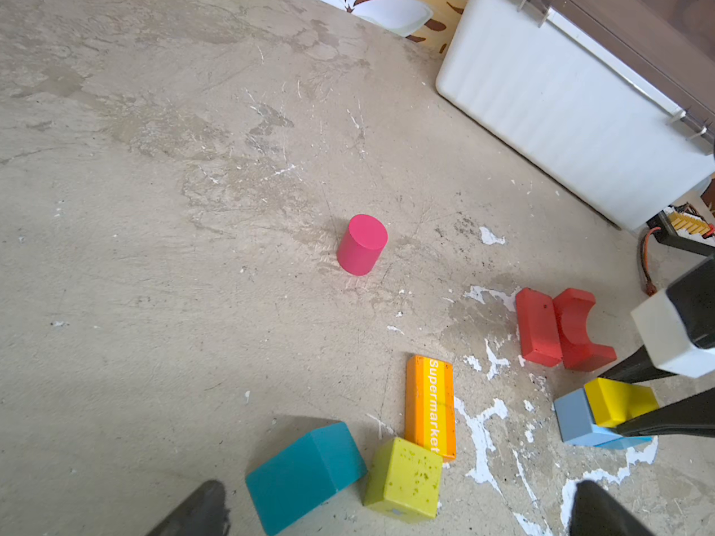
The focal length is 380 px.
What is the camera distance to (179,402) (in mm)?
202

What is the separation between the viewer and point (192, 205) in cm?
27.1

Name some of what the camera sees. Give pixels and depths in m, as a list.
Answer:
- pink cylinder [361,244]: 0.260 m
- yellow-green cube [402,478]: 0.184 m
- teal roof-shaped block [302,477]: 0.180 m

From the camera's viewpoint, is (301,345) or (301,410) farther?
(301,345)

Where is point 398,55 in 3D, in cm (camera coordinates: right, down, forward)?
(5.7, -25.5, 50.2)

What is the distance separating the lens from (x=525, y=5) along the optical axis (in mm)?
371

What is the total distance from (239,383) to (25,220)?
14.4 centimetres

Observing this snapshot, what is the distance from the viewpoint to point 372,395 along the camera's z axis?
236 mm

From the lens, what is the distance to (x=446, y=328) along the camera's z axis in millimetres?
284

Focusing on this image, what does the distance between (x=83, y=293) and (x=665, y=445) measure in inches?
17.07

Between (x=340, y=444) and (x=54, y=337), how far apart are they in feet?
0.488

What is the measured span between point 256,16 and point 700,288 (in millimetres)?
457

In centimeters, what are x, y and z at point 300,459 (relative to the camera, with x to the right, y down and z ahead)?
(-2.7, 8.6, 18.2)

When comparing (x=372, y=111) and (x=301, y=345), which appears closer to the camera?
(x=301, y=345)

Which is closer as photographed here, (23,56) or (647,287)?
(23,56)

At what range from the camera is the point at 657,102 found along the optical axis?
356 millimetres

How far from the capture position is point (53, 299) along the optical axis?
21.2cm

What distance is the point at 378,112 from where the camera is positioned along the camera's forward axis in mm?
412
